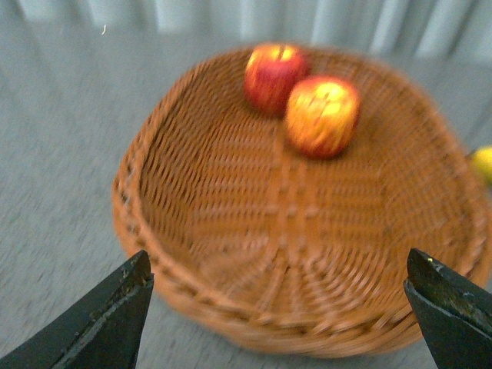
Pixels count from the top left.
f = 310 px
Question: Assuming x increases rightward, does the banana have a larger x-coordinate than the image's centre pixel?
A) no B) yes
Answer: B

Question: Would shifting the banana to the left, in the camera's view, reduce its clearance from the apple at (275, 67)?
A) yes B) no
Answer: A

